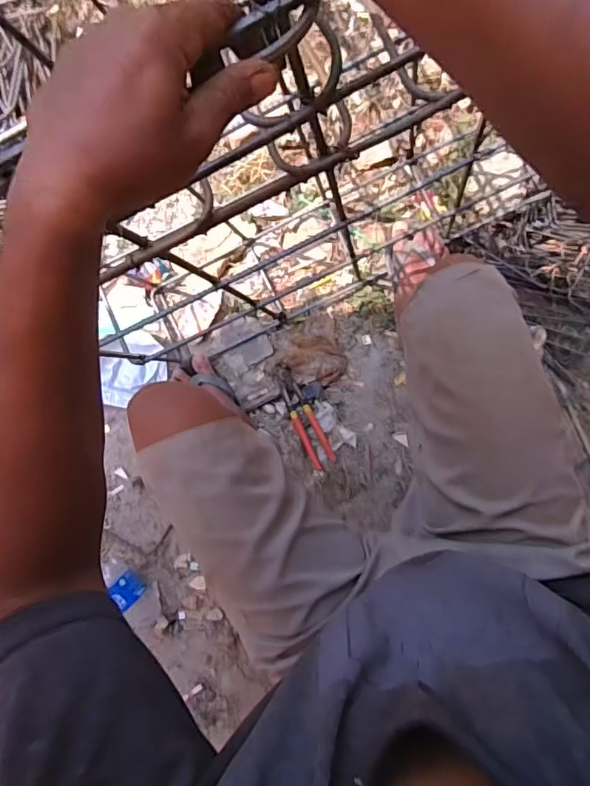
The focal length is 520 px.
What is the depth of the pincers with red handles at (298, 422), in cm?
102.2
